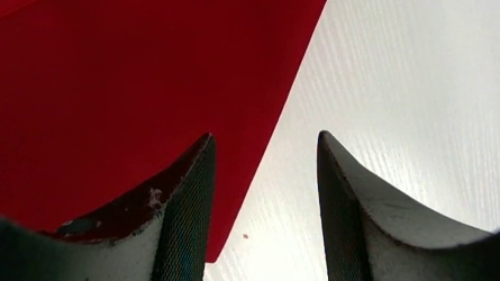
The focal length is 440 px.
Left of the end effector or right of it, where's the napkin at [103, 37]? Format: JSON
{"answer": "left"}
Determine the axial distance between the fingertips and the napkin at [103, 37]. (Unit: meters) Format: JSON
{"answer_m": 0.048}
